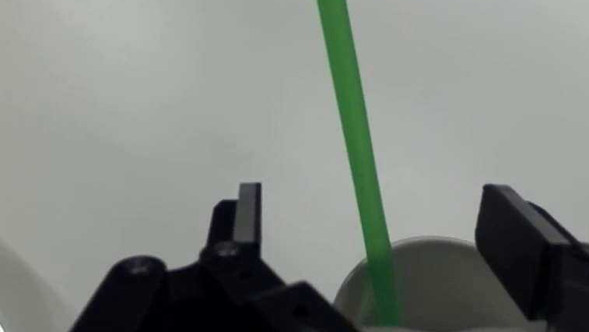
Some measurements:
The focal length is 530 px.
How far into the scene is pixel 541,254, counting from the camera? In inches, please.
Answer: About 5.2 in.
How far into the scene is pixel 159,165, counting from the camera? In inches, please.
Answer: About 12.7 in.
How far into the scene is pixel 507,163, counting from the camera? In inches, please.
Answer: About 14.7 in.
How far into the scene is pixel 152,133, counting from the camera? In inches, please.
Answer: About 13.3 in.
How far into the scene is pixel 376,280, counting from the camera? In inches, please.
Answer: About 6.8 in.
How far into the scene is pixel 61,75, counting from the camera? In inches, please.
Answer: About 14.1 in.
Report the point-to-point distance between pixel 541,254 and pixel 376,280. In inches, please.
Answer: About 2.2 in.
Kindly provide the distance between pixel 507,163 and pixel 386,15. In inches, please.
Answer: About 6.9 in.
